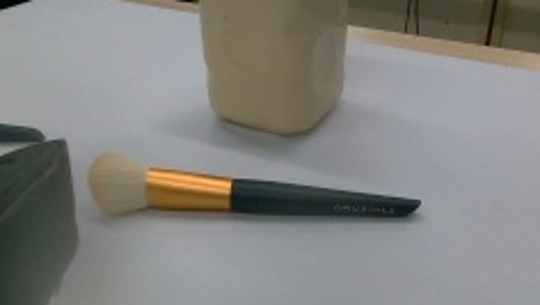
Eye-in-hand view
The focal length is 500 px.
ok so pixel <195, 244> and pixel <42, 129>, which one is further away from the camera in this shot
Pixel <42, 129>.
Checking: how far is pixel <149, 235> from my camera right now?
10.2 inches.
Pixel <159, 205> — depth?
10.6 inches.
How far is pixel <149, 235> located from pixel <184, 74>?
8.1 inches.
